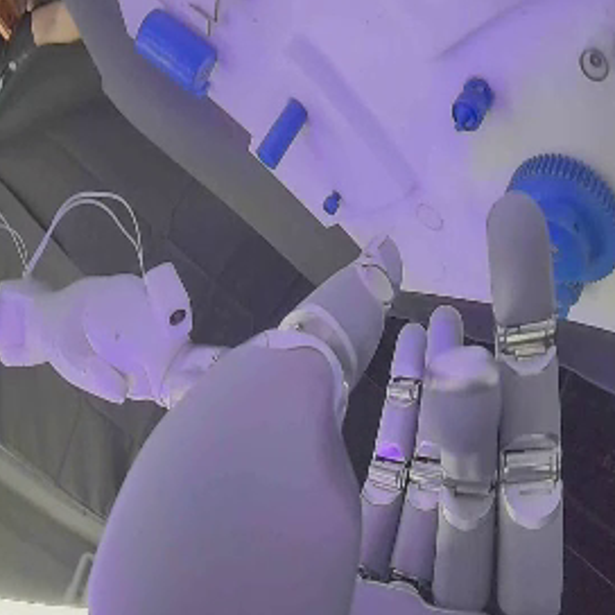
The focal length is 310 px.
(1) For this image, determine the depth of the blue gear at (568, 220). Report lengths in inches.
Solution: Roughly 3.6 in.
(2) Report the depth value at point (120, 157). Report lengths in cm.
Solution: Its depth is about 124.6 cm.
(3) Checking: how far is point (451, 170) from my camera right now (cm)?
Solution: Looks like 15.6 cm.
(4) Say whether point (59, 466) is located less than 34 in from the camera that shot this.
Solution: No.
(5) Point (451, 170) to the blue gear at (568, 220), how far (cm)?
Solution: ~7.5 cm
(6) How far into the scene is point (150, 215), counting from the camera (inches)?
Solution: Its depth is about 49.3 in.
